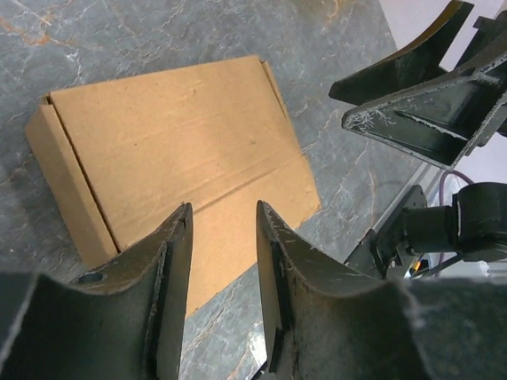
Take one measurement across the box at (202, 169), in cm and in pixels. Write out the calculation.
True size ≈ 18.2 cm
Edges: (67, 225), (294, 132)
Size in pixels = sqrt((294 - 67)^2 + (225 - 132)^2) = 245 px
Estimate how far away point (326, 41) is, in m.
0.478
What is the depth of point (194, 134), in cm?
22.2
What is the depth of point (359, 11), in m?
0.574
